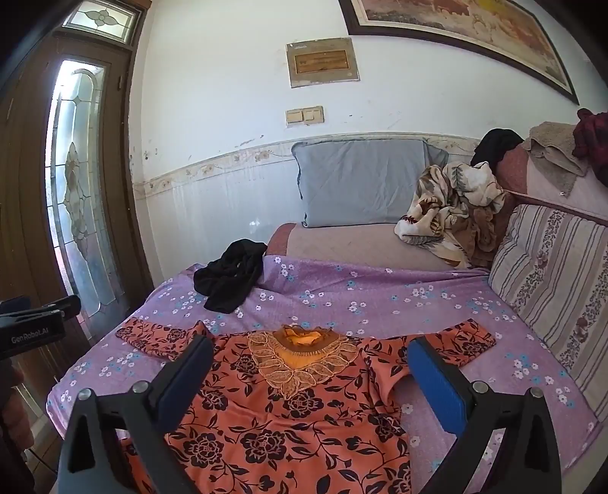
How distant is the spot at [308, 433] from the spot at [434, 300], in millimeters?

About 560 millimeters.

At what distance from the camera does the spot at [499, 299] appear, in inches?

About 22.9 inches.

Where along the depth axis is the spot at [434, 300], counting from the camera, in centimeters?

About 65.7 centimeters.

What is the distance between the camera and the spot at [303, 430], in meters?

About 0.303 meters.

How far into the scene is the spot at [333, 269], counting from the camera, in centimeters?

About 79.6 centimeters.

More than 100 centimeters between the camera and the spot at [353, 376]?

No.

